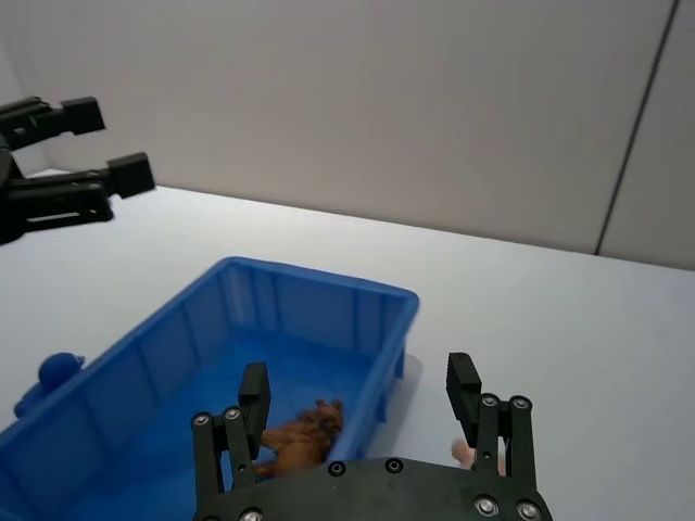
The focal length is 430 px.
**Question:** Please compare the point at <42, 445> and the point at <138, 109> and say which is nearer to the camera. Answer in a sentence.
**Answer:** It's the point at <42, 445>.

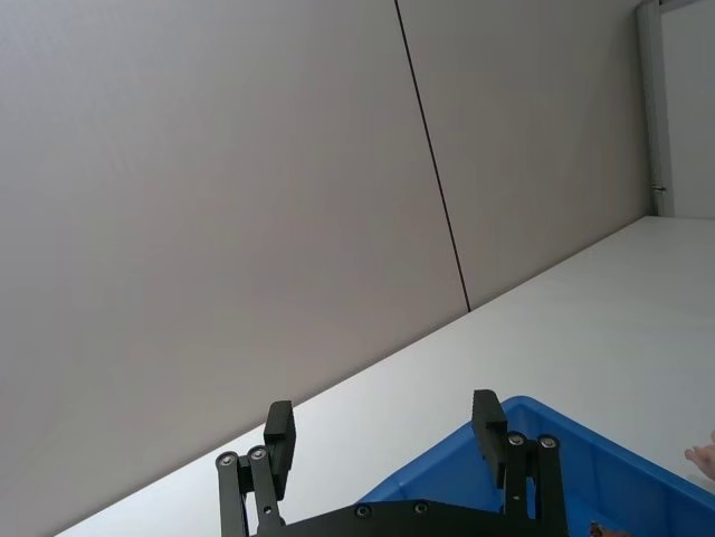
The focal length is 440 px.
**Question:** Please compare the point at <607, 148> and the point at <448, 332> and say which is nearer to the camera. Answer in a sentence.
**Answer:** It's the point at <448, 332>.

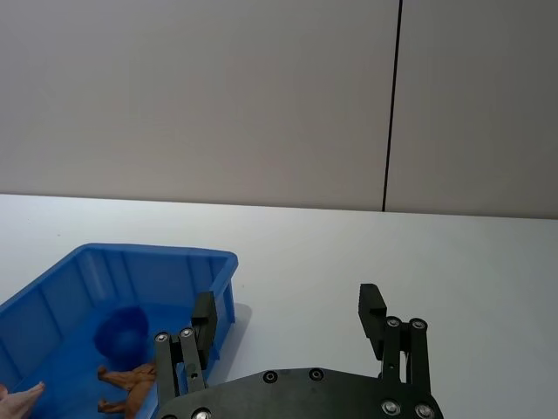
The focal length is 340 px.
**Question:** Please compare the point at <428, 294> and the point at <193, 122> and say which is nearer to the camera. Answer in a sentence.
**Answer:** It's the point at <428, 294>.

